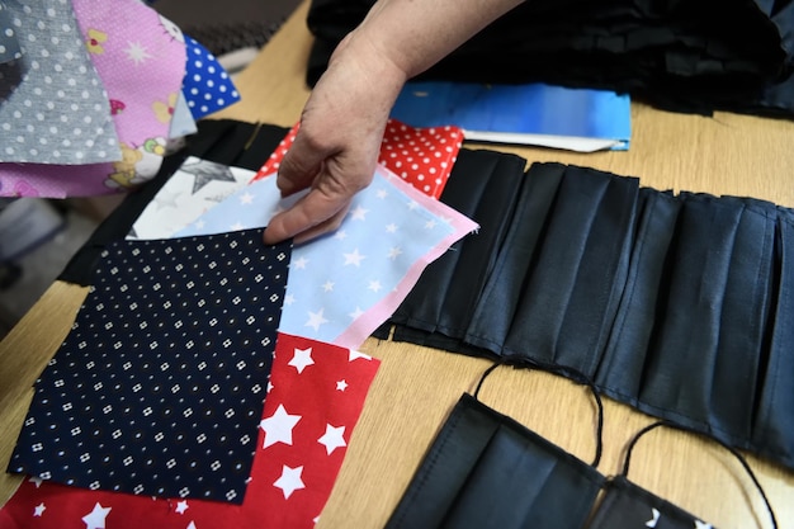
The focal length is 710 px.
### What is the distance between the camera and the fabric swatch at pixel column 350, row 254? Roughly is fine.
approximately 38 centimetres

